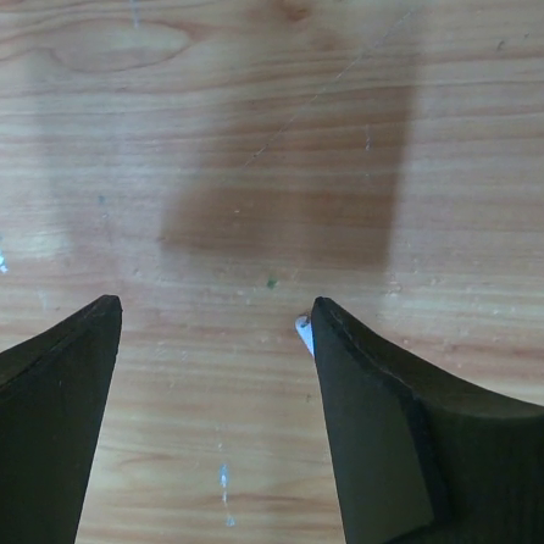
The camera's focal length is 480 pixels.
Along where the gripper points, the separation between its tips and the earbud at (303,332) is 10 millimetres.
The side of the gripper that the earbud at (303,332) is on is the right.
